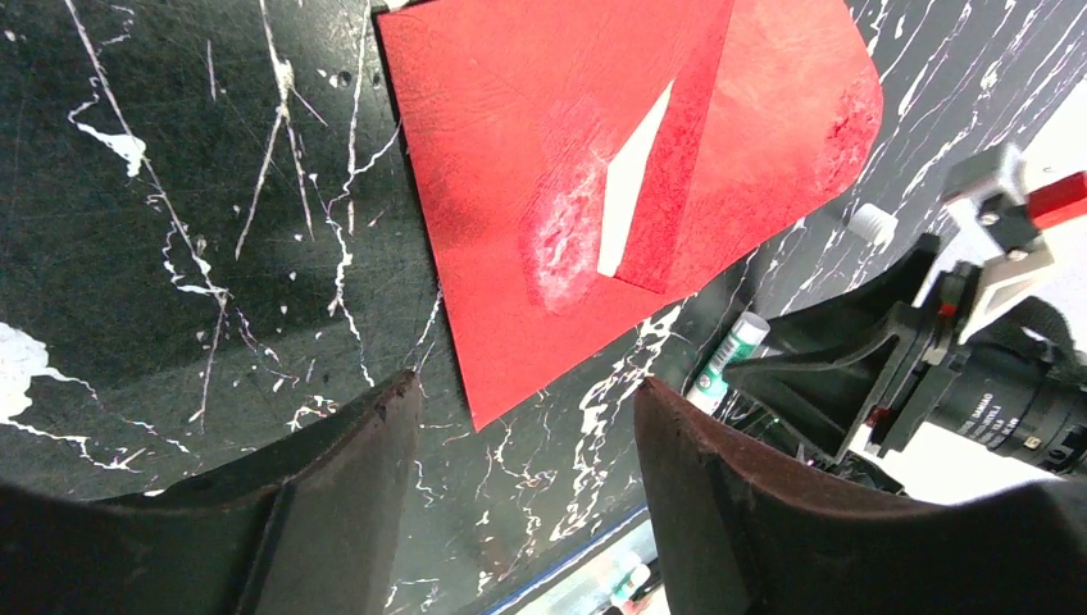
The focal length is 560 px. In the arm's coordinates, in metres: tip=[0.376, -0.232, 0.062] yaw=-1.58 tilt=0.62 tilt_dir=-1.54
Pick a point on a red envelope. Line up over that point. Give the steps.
Red envelope: at (533, 82)
Where the gripper would land: (448, 289)
Error right in the image ≈ 0.032 m
Error up in the image ≈ 0.057 m
Image right, in the arm's axes = (cos(yaw), sin(yaw)) = (cos(-1.58), sin(-1.58)) = (-0.009, -1.000)
Image up, in the arm's axes = (-sin(yaw), cos(yaw)) = (1.000, -0.009)
Move = error right × image right + error up × image up = 0.032 × (-0.009, -1.000) + 0.057 × (1.000, -0.009) = (0.057, -0.033) m
Goal = tip + move = (0.376, -0.232) + (0.057, -0.033) = (0.433, -0.265) m
Distance to move = √(0.057² + (-0.033)²) = 0.066 m
Lined up already (within 0.02 m)? 0.066 ≥ 0.02, so no
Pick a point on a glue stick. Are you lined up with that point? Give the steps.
Glue stick: at (749, 332)
Where the gripper would land: (448, 289)
Error right in the image ≈ 0.193 m
Error up in the image ≈ -0.148 m
Image right, in the arm's axes = (cos(yaw), sin(yaw)) = (cos(-1.58), sin(-1.58)) = (-0.009, -1.000)
Image up, in the arm's axes = (-sin(yaw), cos(yaw)) = (1.000, -0.009)
Move = error right × image right + error up × image up = 0.193 × (-0.009, -1.000) + (-0.148) × (1.000, -0.009) = (-0.150, -0.192) m
Goal = tip + move = (0.376, -0.232) + (-0.150, -0.192) = (0.226, -0.424) m
Distance to move = √((-0.150)² + (-0.192)²) = 0.244 m
Lined up (within 0.02 m)? 0.244 ≥ 0.02, so no
